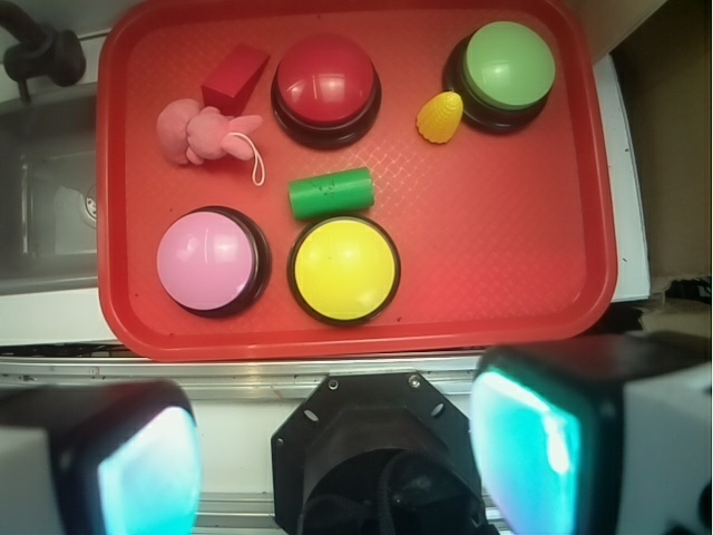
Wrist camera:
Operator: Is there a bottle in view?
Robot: Nope.
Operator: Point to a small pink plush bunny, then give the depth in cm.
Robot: (203,133), 26.4 centimetres
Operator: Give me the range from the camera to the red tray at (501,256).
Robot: The red tray at (501,256) sits about 29.6 centimetres away.
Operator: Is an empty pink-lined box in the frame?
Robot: Nope.
